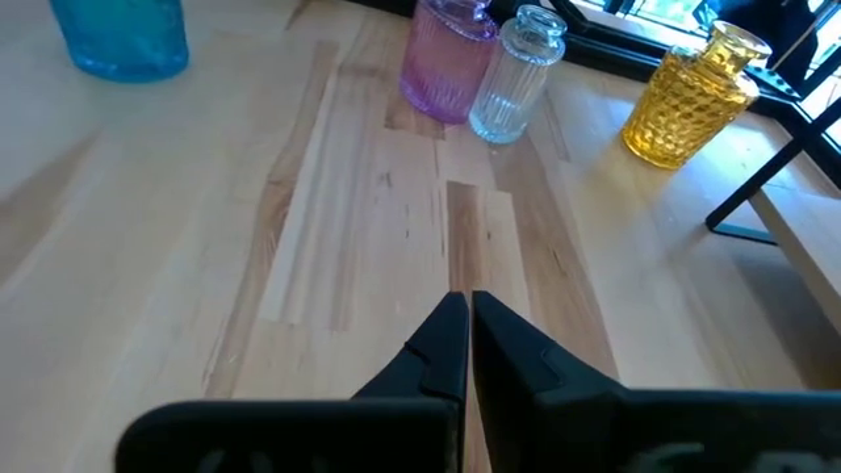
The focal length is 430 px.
(1) How far away from the viewer does the yellow vase at (702,91) sit, in mm?
Solution: 311 mm.
(2) Would you mind estimating how wide the yellow vase at (702,91) is, in mm?
Solution: 69 mm.
(3) How far are the yellow vase at (702,91) and the blue vase at (124,33) from each other, in mm?
Solution: 380 mm.
(4) Give me the range from the camera to the pink vase at (454,28). (in mm)
Solution: 272 mm.
